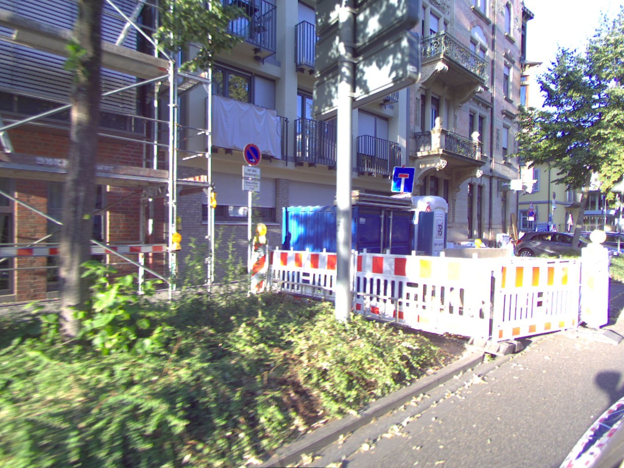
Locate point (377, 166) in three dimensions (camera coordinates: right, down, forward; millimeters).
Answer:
(2513, -2515, 15064)

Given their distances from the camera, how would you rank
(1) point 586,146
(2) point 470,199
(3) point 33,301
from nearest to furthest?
(3) point 33,301, (1) point 586,146, (2) point 470,199

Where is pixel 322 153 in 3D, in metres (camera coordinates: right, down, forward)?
(0.35, -2.61, 13.15)

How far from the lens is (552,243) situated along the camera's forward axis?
17.6 metres

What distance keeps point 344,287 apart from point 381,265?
1.00m

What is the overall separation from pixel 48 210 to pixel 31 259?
98cm

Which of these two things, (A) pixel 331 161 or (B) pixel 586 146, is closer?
(A) pixel 331 161

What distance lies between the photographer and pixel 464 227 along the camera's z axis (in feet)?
66.3

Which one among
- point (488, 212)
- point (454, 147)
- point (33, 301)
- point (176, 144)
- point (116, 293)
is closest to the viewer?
point (33, 301)

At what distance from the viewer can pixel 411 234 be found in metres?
8.11

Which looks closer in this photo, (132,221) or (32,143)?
(32,143)

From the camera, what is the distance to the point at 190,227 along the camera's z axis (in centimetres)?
954

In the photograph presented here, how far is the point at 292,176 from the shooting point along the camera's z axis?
1185 cm

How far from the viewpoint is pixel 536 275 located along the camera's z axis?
18.0 feet

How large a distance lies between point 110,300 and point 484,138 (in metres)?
21.2

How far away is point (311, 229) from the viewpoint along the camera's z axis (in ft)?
24.8

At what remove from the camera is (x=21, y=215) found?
7142 mm

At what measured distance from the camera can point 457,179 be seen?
63.1 feet

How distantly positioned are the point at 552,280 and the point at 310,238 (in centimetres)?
400

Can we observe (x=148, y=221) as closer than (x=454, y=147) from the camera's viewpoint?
Yes

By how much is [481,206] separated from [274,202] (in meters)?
15.3

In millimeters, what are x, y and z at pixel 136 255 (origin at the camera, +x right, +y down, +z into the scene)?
(-4010, 476, 8703)

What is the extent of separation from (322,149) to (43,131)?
8119mm
